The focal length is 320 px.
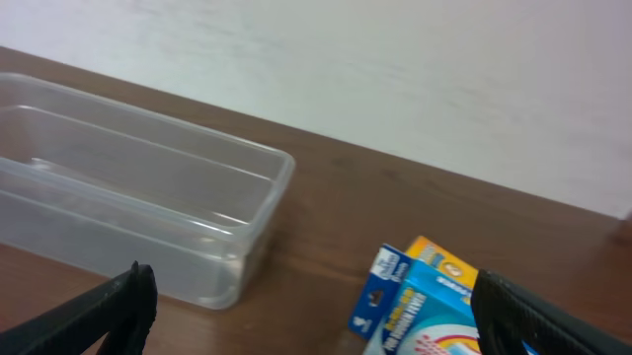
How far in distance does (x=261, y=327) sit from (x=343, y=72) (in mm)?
434

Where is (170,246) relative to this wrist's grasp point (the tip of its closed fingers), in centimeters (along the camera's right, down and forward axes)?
(-10.2, 1.5, 13.4)

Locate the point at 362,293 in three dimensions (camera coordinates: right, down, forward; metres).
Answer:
(0.039, 0.091, 0.249)

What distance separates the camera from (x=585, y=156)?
55.6cm

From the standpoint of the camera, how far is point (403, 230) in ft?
1.357

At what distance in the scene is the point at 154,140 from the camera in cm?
32.6

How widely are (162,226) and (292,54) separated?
1.378ft

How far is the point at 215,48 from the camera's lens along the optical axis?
573 millimetres

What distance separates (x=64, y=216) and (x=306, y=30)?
1.438 ft

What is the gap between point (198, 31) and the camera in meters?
0.563

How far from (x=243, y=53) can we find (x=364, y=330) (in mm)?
490

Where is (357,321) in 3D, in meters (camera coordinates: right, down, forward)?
(0.037, 0.121, 0.264)

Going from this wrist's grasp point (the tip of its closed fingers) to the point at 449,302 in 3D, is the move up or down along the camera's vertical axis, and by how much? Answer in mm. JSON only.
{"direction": "down", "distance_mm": 41}

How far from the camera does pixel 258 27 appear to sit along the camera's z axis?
543mm

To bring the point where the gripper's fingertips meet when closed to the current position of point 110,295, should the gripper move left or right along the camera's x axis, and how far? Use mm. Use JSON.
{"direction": "left", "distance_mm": 48}

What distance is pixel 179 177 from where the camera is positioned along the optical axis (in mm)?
346

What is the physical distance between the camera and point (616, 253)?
49.0 cm

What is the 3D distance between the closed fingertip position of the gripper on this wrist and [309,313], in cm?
20.2

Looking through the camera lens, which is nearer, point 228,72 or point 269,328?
point 269,328

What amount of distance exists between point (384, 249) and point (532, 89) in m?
0.468

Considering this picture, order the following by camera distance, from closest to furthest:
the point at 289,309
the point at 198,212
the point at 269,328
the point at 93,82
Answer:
1. the point at 269,328
2. the point at 289,309
3. the point at 198,212
4. the point at 93,82

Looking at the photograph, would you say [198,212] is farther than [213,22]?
No

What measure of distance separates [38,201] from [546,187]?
0.735 metres

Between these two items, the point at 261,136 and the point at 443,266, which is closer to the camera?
the point at 443,266

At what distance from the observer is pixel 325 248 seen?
35.2 cm

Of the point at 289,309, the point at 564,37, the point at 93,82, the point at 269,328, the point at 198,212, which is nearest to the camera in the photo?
the point at 269,328

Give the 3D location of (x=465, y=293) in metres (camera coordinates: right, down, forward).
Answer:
(0.095, 0.073, 0.198)
